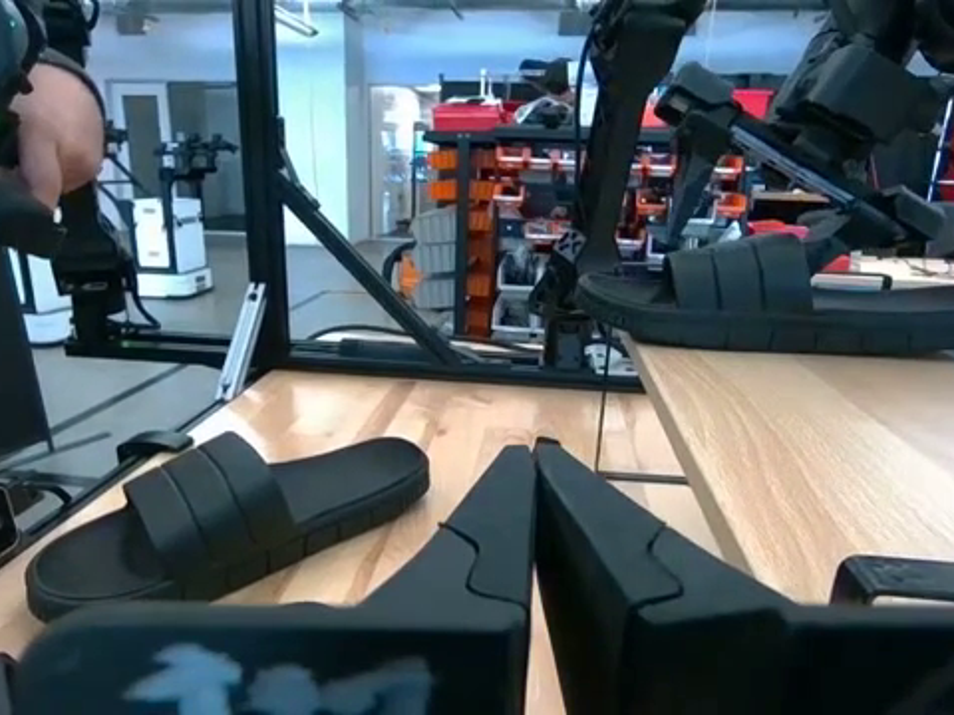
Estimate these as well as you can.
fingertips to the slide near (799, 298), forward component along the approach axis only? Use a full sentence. The fingertips would draw level with the slide near (799, 298) after a forward move of 9.8 inches.
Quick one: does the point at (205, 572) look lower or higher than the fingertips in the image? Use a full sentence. The point at (205, 572) is lower in the image.
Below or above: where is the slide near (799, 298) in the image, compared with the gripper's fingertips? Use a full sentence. The slide near (799, 298) appears above the gripper's fingertips in the image.
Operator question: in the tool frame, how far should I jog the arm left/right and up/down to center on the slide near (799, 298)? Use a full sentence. In the gripper's frame, pointing the fingers straight at the slide near (799, 298) calls for a shift of 6.9 inches to the right and 1.5 inches down.
